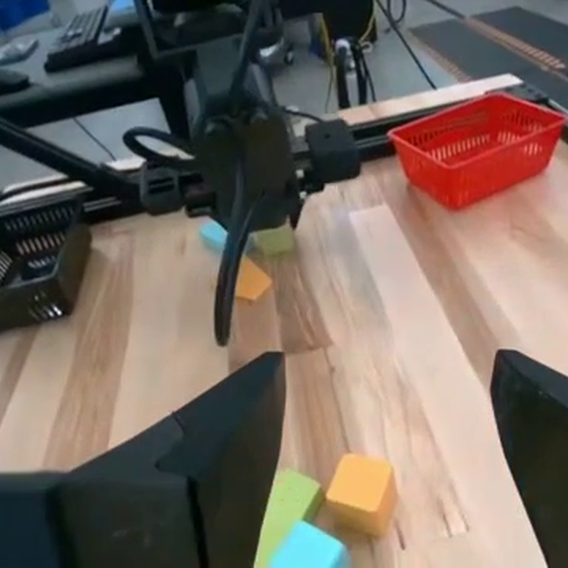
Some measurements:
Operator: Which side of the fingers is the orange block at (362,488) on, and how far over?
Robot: Around 0.1 cm to the left.
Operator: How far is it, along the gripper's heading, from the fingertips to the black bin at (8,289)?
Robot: Something like 31.5 cm.
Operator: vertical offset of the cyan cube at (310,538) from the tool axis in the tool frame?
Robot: That's 15.4 cm down, gripper frame.
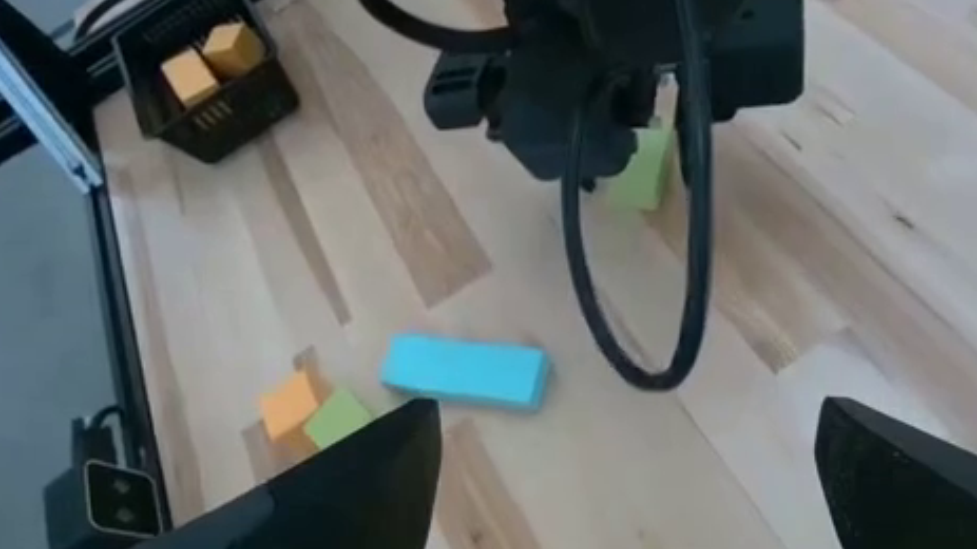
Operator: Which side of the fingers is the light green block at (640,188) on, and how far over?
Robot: Around 3.0 cm to the right.
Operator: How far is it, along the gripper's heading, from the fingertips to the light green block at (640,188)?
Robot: Something like 30.7 cm.
